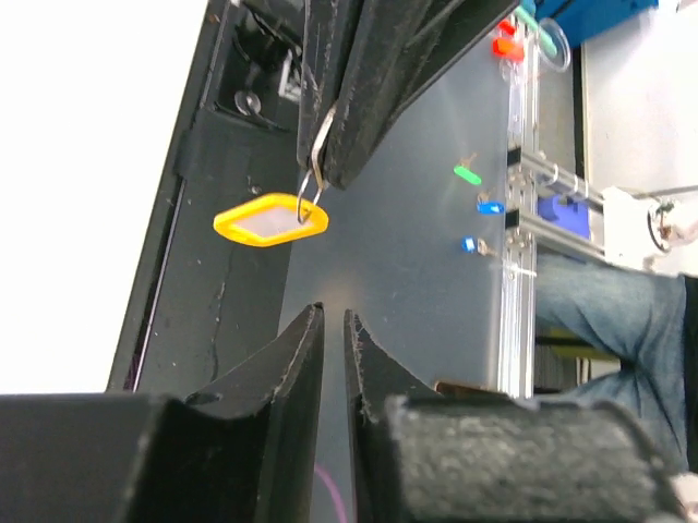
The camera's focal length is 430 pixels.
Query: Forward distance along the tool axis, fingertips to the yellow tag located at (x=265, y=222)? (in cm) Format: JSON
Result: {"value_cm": 1.4}
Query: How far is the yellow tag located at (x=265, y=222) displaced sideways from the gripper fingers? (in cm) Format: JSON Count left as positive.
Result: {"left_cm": 2.1}
